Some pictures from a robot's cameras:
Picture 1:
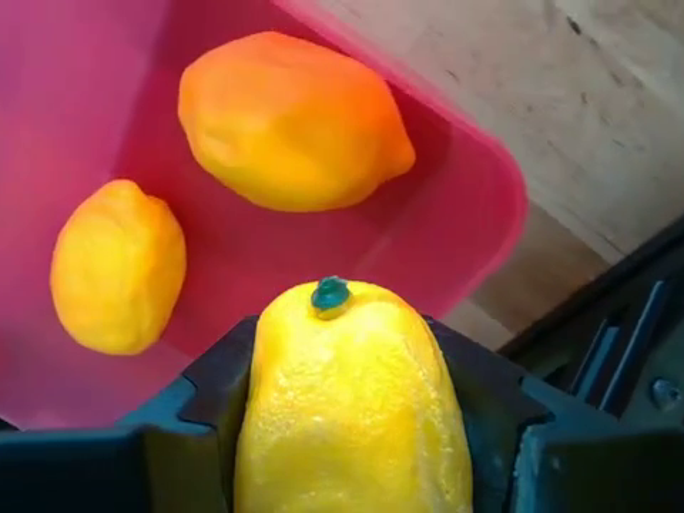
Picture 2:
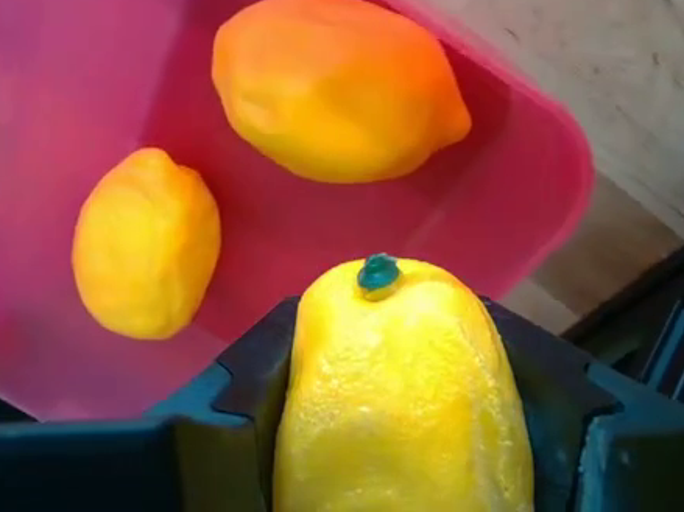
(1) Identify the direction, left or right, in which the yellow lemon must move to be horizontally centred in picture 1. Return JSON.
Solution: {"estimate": "right"}
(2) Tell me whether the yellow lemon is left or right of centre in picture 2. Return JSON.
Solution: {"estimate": "left"}
